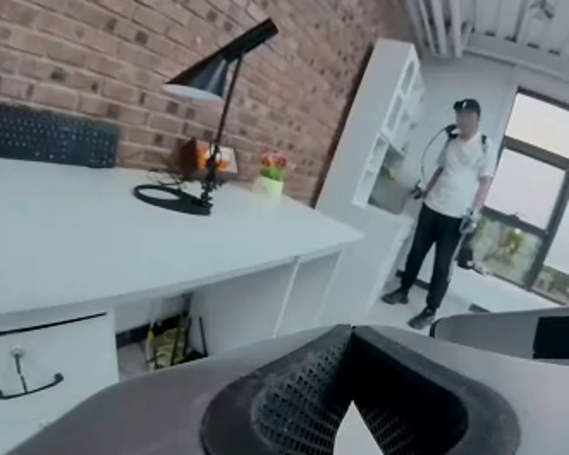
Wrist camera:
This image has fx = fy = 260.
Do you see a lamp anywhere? yes
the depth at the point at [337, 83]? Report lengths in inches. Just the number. 57.1
